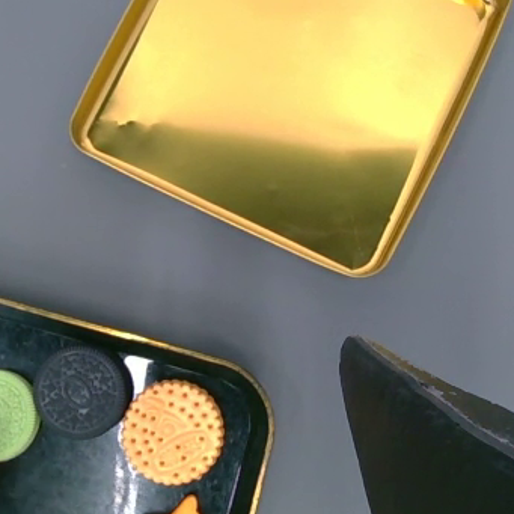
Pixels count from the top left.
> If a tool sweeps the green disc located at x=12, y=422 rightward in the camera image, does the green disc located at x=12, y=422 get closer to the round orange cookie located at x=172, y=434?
yes
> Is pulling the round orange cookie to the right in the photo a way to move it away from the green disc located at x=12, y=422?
yes
